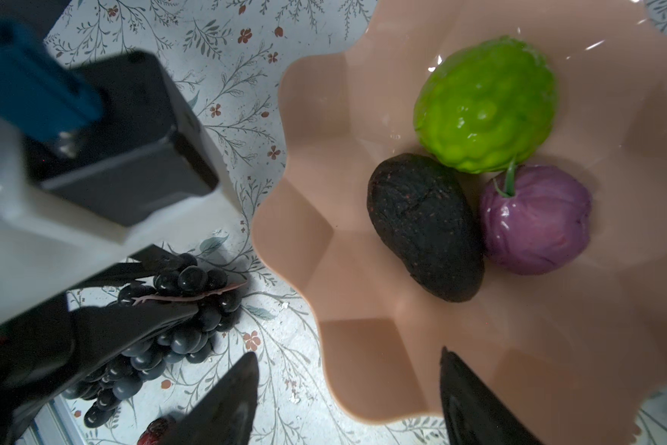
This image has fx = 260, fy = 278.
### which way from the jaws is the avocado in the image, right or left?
Right

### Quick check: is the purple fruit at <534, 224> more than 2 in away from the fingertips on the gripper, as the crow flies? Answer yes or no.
Yes

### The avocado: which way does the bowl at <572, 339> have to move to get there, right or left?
Left

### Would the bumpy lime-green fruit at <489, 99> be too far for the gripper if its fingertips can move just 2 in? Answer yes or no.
Yes

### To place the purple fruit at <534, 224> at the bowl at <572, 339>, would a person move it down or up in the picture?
Down

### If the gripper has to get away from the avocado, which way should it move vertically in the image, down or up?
Down

